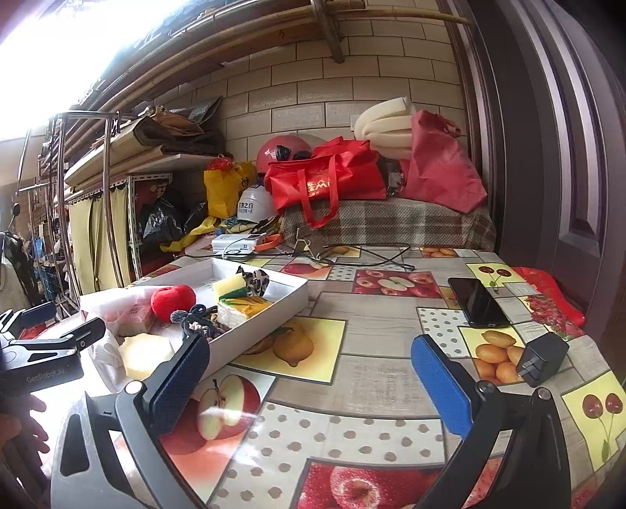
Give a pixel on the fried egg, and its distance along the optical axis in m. Not found.
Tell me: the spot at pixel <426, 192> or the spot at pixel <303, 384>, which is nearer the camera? The spot at pixel <303, 384>.
